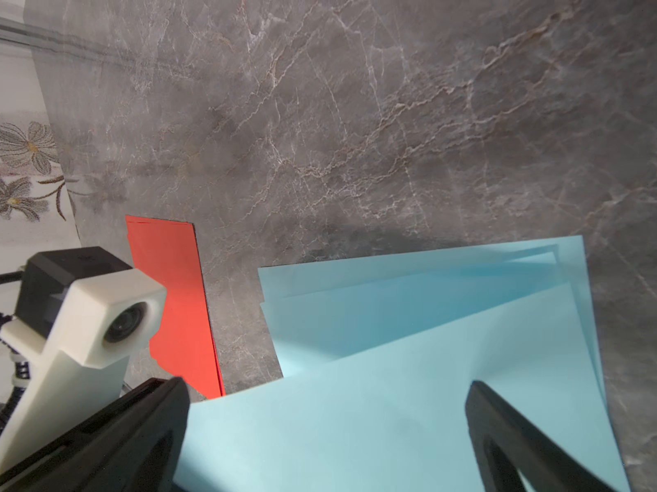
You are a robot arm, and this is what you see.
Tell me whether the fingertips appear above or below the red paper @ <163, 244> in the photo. below
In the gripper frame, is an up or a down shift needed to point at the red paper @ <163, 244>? down
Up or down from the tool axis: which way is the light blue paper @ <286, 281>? down
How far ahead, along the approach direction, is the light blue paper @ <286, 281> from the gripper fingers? approximately 10.3 centimeters
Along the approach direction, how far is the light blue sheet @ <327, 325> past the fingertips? approximately 7.7 centimeters
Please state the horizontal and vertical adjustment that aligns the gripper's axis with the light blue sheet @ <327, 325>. right: 0.2 centimeters, down: 4.1 centimeters
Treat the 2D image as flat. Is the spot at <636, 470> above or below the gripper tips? below
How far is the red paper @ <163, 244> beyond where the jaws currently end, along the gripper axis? approximately 22.3 centimeters
